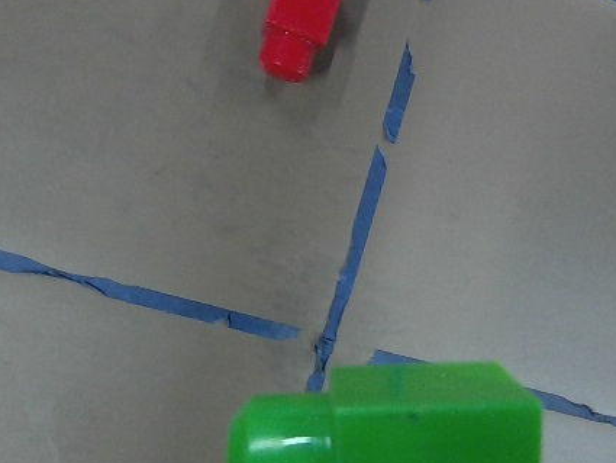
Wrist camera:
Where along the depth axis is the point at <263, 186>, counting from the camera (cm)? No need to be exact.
37
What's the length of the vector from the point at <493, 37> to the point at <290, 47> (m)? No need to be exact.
0.12
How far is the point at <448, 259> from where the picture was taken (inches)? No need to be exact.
15
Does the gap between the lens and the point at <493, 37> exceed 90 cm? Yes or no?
No.
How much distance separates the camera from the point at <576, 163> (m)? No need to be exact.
0.39
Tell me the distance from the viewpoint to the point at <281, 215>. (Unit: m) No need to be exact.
0.37
